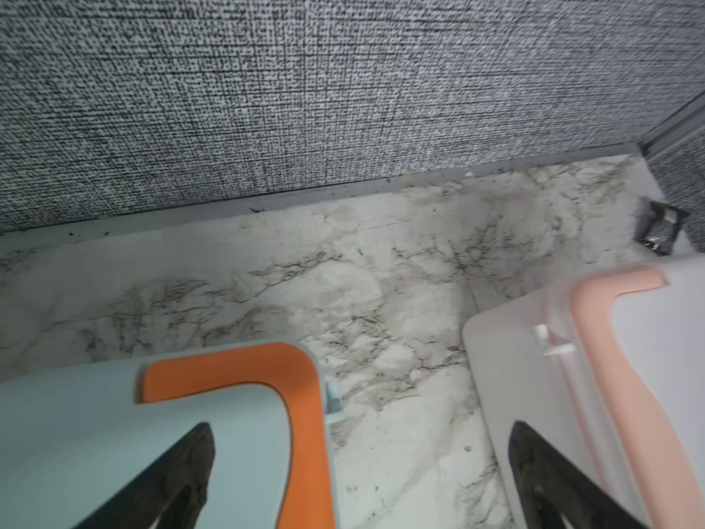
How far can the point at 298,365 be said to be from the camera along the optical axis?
5.75 inches

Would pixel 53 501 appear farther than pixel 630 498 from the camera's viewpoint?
No

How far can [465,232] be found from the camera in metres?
0.369

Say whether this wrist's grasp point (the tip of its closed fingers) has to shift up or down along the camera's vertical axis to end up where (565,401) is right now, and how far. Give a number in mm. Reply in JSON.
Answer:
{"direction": "down", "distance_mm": 33}

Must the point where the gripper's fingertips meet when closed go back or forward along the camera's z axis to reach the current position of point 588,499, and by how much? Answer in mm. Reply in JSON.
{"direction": "back", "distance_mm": 32}

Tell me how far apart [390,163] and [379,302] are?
0.171 meters

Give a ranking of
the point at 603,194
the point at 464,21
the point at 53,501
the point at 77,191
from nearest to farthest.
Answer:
the point at 53,501 < the point at 464,21 < the point at 77,191 < the point at 603,194

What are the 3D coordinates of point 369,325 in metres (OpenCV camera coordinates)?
(0.018, 0.061, 0.309)

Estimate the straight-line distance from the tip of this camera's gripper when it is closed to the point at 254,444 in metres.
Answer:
0.062

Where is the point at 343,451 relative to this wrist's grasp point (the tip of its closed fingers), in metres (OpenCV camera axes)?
(-0.009, 0.109, 0.174)

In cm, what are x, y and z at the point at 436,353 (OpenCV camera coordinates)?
(9.0, 9.0, 31.4)

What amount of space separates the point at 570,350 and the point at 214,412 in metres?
0.212

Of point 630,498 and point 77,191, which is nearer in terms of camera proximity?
point 630,498

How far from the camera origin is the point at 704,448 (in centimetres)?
16.8

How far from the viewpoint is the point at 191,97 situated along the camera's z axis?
0.248 meters

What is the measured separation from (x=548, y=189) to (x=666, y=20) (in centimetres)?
18.2

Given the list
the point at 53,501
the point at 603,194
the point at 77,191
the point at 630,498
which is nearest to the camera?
the point at 53,501

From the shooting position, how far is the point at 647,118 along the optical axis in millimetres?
457

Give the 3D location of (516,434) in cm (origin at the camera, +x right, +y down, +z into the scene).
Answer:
(4.9, 4.8, 8.8)

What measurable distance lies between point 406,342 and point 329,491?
0.192 metres

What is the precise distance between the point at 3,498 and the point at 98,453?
2.9 cm

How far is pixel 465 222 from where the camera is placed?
0.374 meters

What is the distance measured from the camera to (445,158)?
0.401m

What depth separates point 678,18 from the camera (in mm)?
304

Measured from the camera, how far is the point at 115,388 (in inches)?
4.95

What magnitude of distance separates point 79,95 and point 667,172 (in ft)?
2.654

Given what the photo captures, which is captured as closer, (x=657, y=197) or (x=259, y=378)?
(x=259, y=378)
